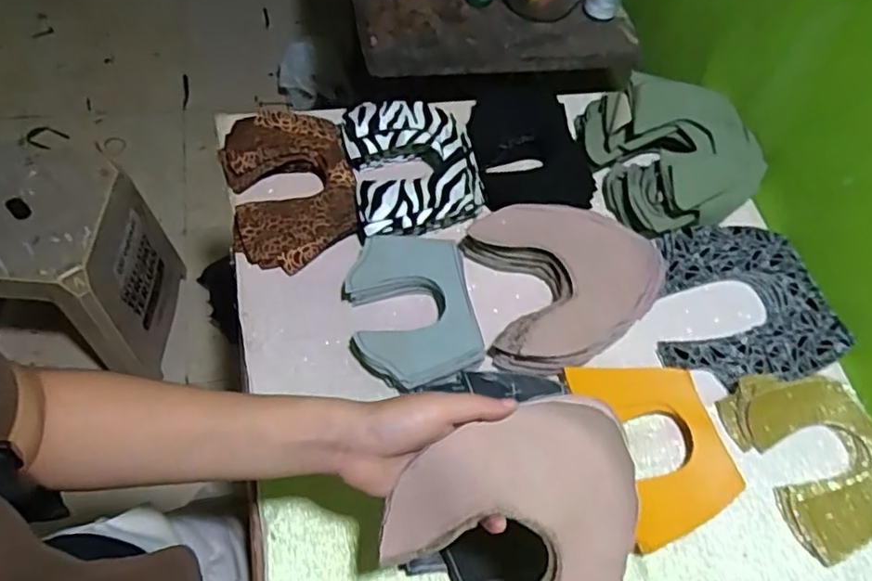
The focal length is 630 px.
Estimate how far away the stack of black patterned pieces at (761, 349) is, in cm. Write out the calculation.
Opposite edges: (658, 343), (852, 342)
Actual size ≈ 20.4 cm
Apparent size = √((852 - 658)² + (343 - 342)²) = 194 px
Depth = focal length · actual size / apparent size = 630 · 20.4 / 194 = 66.2 cm
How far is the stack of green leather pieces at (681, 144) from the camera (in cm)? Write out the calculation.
Opposite edges: (633, 73), (730, 215)
Actual size ≈ 19.4 cm
Apparent size = √((730 - 633)² + (215 - 73)²) = 172 px
Depth = focal length · actual size / apparent size = 630 · 19.4 / 172 = 71.1 cm
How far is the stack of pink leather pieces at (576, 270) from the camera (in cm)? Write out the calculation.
Opposite edges: (464, 255), (662, 256)
Actual size ≈ 20.2 cm
Apparent size = √((662 - 464)² + (256 - 255)²) = 198 px
Depth = focal length · actual size / apparent size = 630 · 20.2 / 198 = 64.3 cm
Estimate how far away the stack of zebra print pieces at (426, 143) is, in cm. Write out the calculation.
Opposite edges: (398, 100), (422, 234)
Actual size ≈ 15.1 cm
Apparent size = √((422 - 398)² + (234 - 100)²) = 136 px
Depth = focal length · actual size / apparent size = 630 · 15.1 / 136 = 69.9 cm
